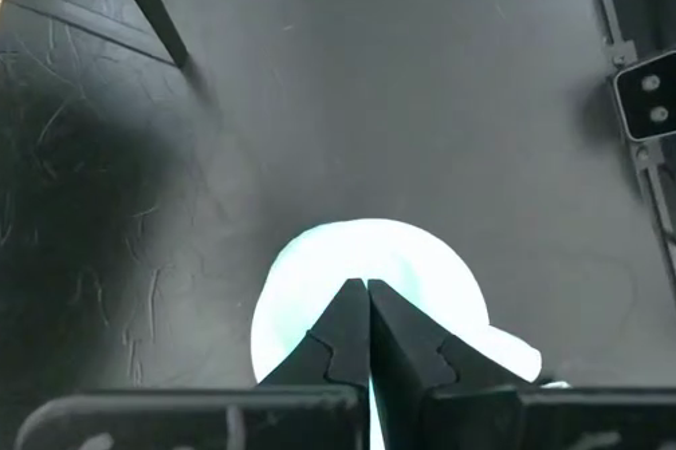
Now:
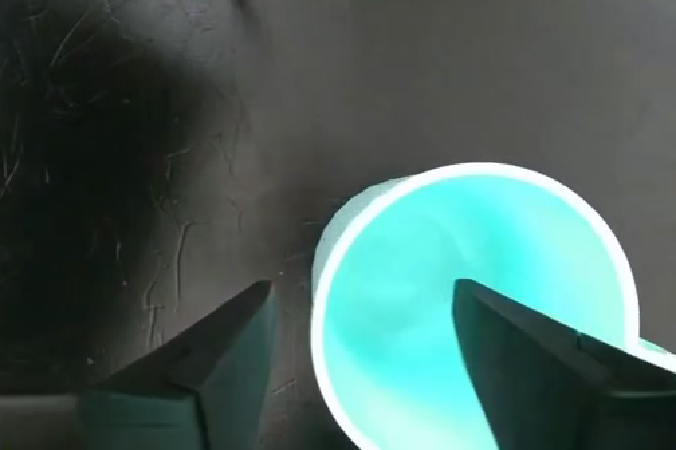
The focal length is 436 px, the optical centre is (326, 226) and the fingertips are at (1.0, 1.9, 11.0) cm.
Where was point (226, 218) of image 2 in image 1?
[190, 262]
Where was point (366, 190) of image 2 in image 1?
[303, 234]
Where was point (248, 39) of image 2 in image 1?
[204, 115]
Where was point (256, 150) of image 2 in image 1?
[214, 204]
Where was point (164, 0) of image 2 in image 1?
[130, 88]
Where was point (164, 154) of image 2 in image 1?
[136, 213]
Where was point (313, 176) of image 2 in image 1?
[262, 223]
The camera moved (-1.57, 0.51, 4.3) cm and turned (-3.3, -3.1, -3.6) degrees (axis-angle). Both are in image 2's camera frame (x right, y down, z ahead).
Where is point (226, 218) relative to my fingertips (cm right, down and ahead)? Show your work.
Same point in image 1: (190, 262)
Lens distortion: small, but the parallax is too slight for a reliable depth
Estimated depth ≈ 19.7 cm
Right of the camera = (x - centre x) · depth / focal length = (226 - 326) · 19.7 / 436 = -4.5 cm
Down from the camera = (y - centre y) · depth / focal length = (218 - 226) · 19.7 / 436 = -0.4 cm
From the fingertips = (right, down, depth) - fingertips = (-4.5, -0.4, 19.7) - (1.0, 1.9, 11.0) = (-5.5, -2.3, 8.7) cm
Would closing now pinch that exact spot? no
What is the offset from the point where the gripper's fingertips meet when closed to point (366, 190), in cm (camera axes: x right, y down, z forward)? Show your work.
Same point in image 1: (303, 234)
Lens distortion: small
With the camera's turn undone = (303, 234) rotated by (3.3, 3.1, 3.6) degrees = (327, 208)
Parallax in x = 327 - 366 = -39 px
Pixels from centre = 327 - 326 = 1 px
Depth = (focal length · move right - pixels from centre · move ahead) / parallax = (436 · (-1.57) - 1 · 4.3) / (-39) = (-684.52 - 4.3) / (-39) = -688.82 / (-39) = 17.7 cm
Right of the camera = (x - centre x) · depth / focal length = (366 - 326) · 17.7 / 436 = 1.6 cm
Down from the camera = (y - centre y) · depth / focal length = (190 - 226) · 17.7 / 436 = -1.5 cm
From the fingertips = (right, down, depth) - fingertips = (1.6, -1.5, 17.7) - (1.0, 1.9, 11.0) = (0.6, -3.4, 6.7) cm
Would closing now pinch that exact spot? no
